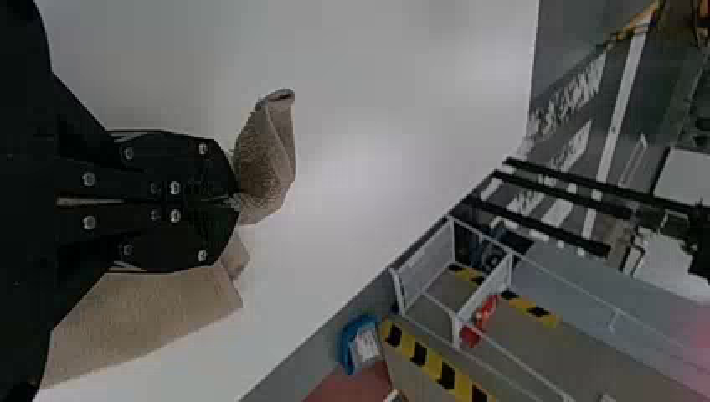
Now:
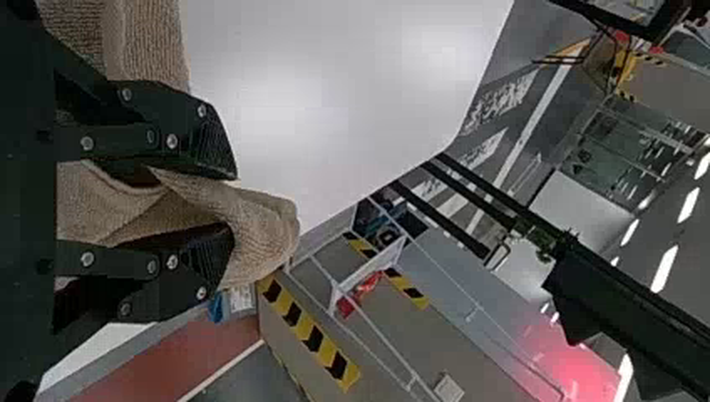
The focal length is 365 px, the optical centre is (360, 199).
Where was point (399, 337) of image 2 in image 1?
[536, 360]
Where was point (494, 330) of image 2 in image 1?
[648, 336]
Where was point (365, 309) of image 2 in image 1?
[491, 335]
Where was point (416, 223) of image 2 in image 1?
[521, 241]
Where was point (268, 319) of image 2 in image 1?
[396, 364]
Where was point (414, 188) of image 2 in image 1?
[508, 205]
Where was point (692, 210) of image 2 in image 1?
out of view
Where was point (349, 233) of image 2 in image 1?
[453, 265]
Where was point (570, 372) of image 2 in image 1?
out of view
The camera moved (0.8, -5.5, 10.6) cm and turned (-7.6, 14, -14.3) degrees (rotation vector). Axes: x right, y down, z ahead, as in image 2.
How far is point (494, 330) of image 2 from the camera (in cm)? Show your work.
Match in image 1: (648, 336)
Lens distortion: small
With the camera's turn undone = (648, 336) rotated by (7.6, -14, 14.3) degrees = (488, 315)
Shift in y = 315 − 330 = -15 px
Pixels from centre = 315 − 199 = 116 px
Depth = (focal length × move down − pixels from centre × move ahead) ÷ shift = (365 × (-5.5) − 116 × 10.6) ÷ (-15) = (-2007.5 − 1229.6) ÷ (-15) = -3237.1 ÷ (-15) = 215.8 cm
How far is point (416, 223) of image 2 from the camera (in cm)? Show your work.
Match in image 1: (521, 241)
Lens distortion: small
With the camera's turn undone = (521, 241) rotated by (7.6, -14, 14.3) degrees = (415, 216)
Shift in y = 216 − 223 = -7 px, too small to triangulate
Depth by eye ≈ 271.3 cm
